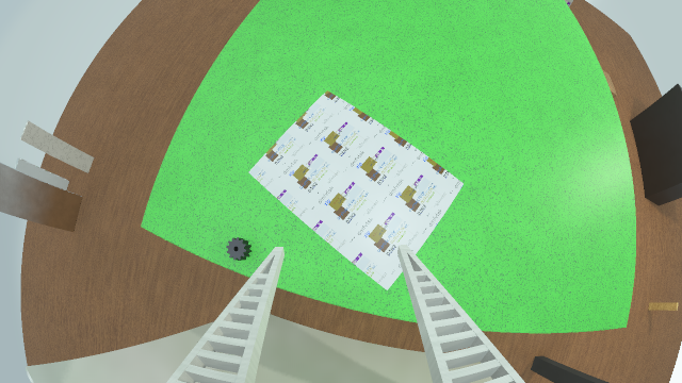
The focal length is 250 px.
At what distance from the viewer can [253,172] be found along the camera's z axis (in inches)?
16.16

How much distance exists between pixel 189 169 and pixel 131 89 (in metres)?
2.34

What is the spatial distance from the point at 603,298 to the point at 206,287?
1587 mm

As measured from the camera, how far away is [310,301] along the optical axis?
111.0cm

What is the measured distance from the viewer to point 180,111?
4.934 ft

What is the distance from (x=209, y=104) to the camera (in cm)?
46.5

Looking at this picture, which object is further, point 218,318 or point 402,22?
point 402,22

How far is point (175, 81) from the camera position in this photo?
161.0 centimetres

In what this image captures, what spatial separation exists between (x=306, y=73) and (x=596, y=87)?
83.6cm

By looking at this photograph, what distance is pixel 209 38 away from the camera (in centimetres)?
172.1

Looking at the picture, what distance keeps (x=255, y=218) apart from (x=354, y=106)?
0.847 feet

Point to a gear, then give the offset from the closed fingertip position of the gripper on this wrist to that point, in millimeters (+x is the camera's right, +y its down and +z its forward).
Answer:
[239, 249], offset (-156, 53, 208)

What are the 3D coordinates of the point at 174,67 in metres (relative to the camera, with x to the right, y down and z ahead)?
(-1.465, -1.090, 1.669)

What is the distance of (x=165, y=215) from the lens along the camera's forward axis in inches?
15.89

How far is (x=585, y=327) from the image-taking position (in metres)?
0.27

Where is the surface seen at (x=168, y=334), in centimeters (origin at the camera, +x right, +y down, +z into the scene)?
(-103.8, 86.4, 108.4)

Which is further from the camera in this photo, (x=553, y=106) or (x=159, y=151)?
(x=159, y=151)
